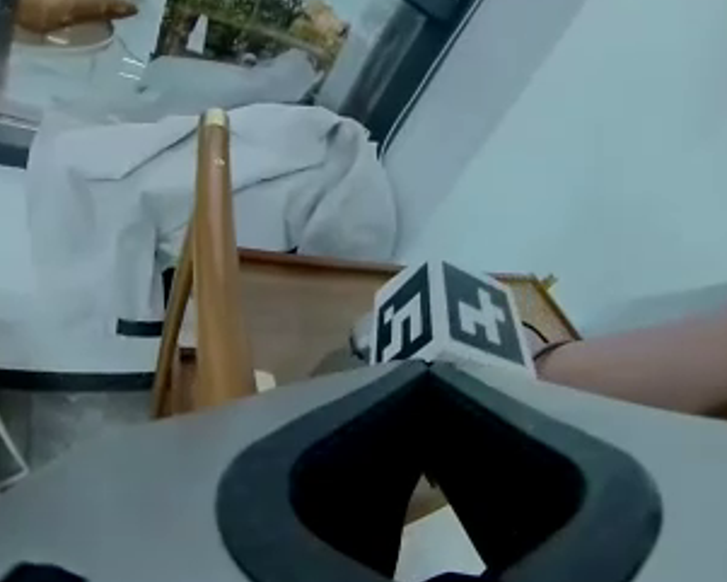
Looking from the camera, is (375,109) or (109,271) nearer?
(109,271)

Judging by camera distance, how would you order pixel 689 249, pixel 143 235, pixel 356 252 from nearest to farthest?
pixel 143 235 < pixel 356 252 < pixel 689 249

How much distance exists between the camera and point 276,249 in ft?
2.08

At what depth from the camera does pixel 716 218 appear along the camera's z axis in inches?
37.49

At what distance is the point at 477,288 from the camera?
197 mm

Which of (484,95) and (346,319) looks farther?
(484,95)

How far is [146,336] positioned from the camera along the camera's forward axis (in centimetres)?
56.4

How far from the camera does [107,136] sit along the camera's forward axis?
1.997 ft

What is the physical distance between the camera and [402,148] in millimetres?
812

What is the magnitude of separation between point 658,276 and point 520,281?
0.94 metres

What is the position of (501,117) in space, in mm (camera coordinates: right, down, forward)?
(262, -325, 604)

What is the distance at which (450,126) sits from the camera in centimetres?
69.9

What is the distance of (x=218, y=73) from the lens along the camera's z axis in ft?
2.55

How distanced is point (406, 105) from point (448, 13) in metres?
0.24

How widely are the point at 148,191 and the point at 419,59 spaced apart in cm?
64.1

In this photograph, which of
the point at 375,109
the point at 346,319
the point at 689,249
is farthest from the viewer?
the point at 689,249

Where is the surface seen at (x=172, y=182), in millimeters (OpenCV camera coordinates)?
(-320, -164, 561)

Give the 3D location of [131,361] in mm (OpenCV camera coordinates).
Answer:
(-366, 125, 561)

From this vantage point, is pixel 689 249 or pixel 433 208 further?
pixel 689 249

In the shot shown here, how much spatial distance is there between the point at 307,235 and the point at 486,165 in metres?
0.38

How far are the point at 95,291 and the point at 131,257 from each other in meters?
0.08

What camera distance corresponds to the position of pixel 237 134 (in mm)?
663

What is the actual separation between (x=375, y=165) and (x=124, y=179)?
0.48 metres
